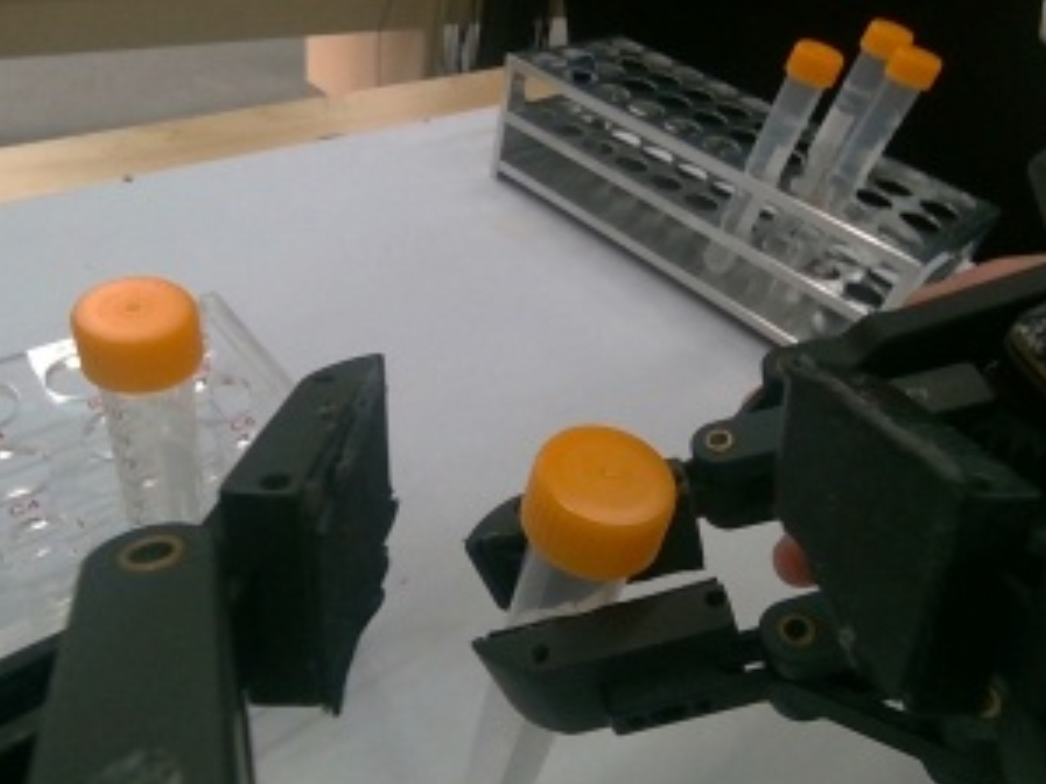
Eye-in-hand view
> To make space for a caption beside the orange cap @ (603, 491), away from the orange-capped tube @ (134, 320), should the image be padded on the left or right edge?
right
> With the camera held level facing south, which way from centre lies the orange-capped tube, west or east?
east
